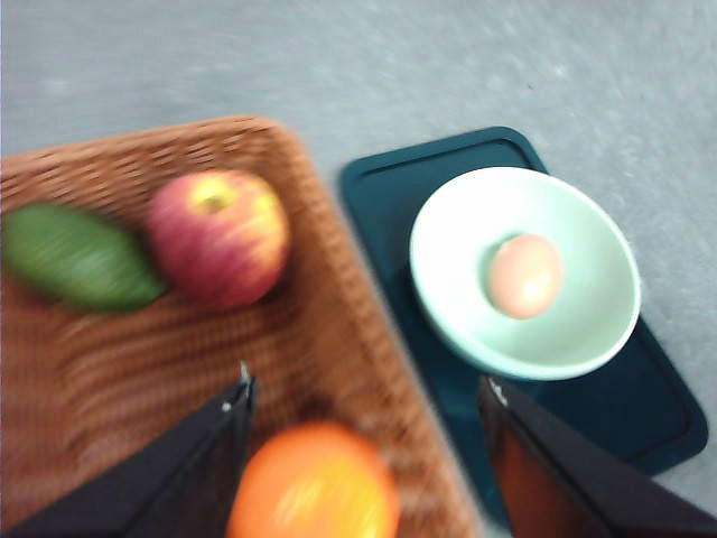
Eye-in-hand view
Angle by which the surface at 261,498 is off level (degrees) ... 25°
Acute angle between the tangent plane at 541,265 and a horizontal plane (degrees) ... 28°
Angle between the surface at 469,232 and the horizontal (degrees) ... 54°
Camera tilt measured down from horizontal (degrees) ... 63°
